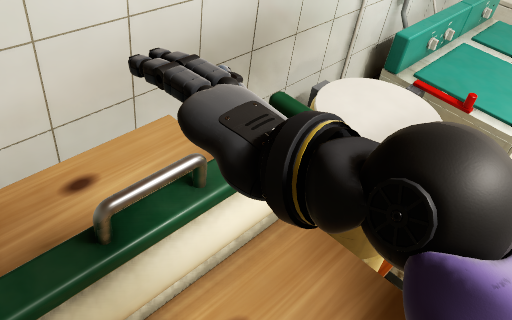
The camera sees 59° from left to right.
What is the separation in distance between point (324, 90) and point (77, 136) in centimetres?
61.5

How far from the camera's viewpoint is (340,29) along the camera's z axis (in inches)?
48.05

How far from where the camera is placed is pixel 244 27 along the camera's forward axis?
92.3 centimetres

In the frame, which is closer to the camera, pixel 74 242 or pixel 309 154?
pixel 309 154

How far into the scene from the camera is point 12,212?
0.605m

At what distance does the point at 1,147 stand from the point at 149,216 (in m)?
0.343

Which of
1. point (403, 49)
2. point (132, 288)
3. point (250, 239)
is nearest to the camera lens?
point (132, 288)

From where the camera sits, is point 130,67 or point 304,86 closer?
point 130,67

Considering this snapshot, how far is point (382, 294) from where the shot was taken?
575mm

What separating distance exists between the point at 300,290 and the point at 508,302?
0.416 metres

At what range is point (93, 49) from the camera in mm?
690

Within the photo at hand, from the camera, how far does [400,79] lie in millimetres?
1380

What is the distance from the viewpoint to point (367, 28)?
52.64 inches

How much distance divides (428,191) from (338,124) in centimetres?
8.3

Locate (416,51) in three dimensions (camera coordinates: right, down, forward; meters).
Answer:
(0.499, -0.338, 1.402)

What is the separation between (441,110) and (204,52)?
0.793m

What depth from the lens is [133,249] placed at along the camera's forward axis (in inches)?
17.33

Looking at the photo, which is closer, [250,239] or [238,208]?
[238,208]

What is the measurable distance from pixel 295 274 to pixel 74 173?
358 millimetres

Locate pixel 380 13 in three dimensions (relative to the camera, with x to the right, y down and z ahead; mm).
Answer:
(372, -438, 1346)

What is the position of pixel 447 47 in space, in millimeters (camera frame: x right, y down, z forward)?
(674, -396, 1586)

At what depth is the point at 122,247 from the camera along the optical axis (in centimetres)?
43.3

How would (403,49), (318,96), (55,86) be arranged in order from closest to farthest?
(55,86), (318,96), (403,49)
